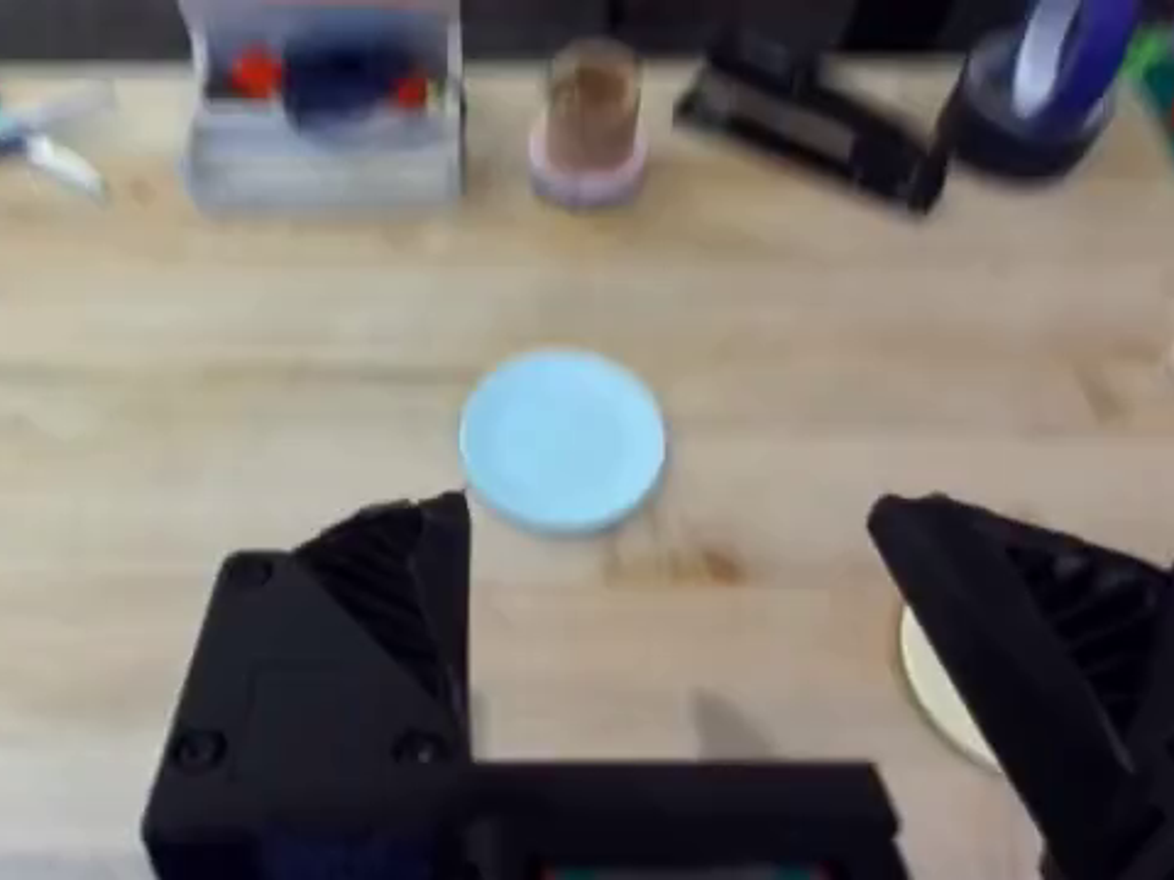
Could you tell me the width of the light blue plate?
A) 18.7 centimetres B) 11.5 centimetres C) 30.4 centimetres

B

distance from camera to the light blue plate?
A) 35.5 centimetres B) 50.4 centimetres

B

